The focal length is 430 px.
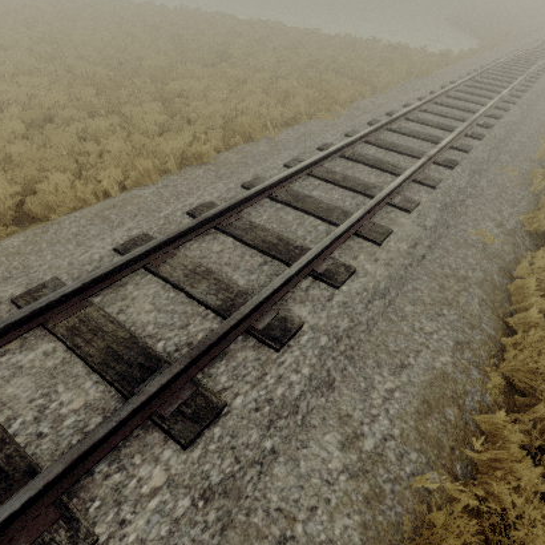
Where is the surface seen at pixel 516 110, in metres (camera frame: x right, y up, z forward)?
(7.66, 5.09, 12.63)

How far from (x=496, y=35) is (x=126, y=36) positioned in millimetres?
30180

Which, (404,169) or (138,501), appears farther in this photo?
(404,169)

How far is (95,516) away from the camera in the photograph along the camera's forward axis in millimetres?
3074

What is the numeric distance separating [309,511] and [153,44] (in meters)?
18.6

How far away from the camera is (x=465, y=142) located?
9.73 m

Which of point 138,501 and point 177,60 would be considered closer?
point 138,501

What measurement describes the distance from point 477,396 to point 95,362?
3.74 meters

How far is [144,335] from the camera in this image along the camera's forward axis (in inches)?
170

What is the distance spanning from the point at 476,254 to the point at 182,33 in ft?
57.4

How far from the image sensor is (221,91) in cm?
1195

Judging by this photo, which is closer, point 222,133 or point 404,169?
point 404,169

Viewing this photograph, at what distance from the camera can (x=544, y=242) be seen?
24.3 feet

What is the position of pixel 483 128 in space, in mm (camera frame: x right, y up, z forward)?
(5622, 3866, 10803)

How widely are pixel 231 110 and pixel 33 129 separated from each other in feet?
16.5

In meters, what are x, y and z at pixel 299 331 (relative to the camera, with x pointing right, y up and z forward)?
(0.29, -0.58, 4.51)

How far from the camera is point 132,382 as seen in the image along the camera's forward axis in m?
3.82

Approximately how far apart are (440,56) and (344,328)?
19921mm

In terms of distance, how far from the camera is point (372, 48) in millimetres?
22094

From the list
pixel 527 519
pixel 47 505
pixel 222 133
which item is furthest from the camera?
pixel 222 133

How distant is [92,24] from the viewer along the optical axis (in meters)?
19.6

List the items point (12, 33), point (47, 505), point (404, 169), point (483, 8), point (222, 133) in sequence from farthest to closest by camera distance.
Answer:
point (483, 8)
point (12, 33)
point (222, 133)
point (404, 169)
point (47, 505)

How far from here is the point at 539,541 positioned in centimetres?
327
